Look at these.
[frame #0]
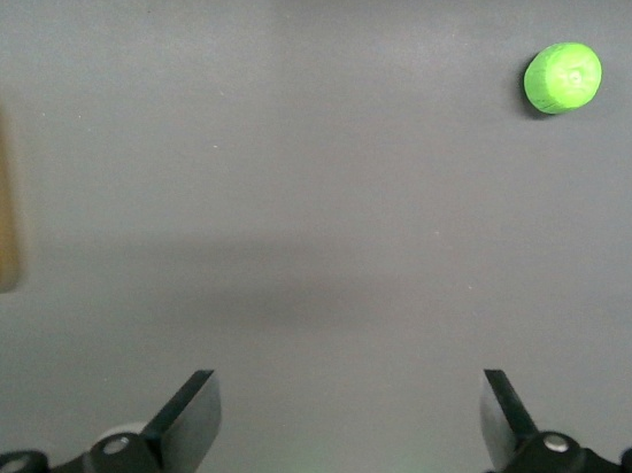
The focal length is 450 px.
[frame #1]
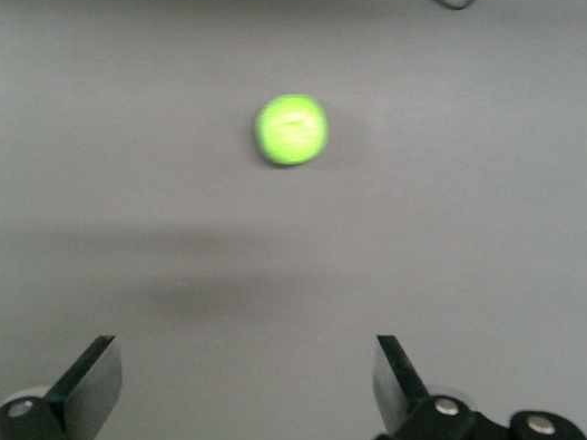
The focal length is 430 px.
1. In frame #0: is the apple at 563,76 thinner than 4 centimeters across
No.
